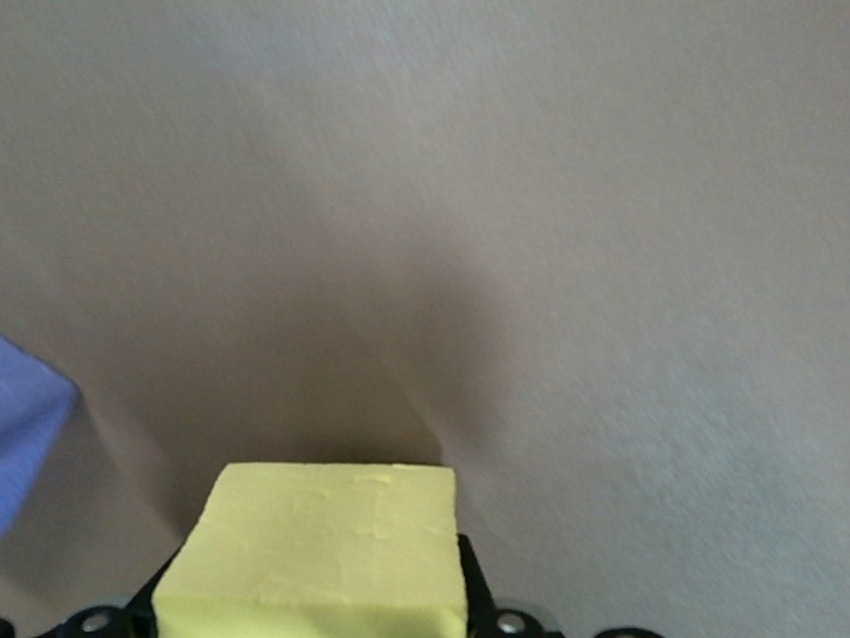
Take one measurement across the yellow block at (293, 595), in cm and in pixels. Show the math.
Physical size ≈ 6.0 cm
Edge pixels: (155, 595), (464, 595)
Size in the image = 464 − 155 = 309 px
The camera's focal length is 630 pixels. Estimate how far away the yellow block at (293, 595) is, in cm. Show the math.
Depth = focal length × physical size / size in the image = 630 × 6.0 / 309 = 12.2 cm
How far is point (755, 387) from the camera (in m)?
0.157
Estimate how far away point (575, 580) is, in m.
0.179
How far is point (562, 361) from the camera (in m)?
0.162
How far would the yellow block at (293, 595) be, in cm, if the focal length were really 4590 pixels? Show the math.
Depth = focal length × physical size / size in the image = 4590 × 6.0 / 309 = 89.1 cm
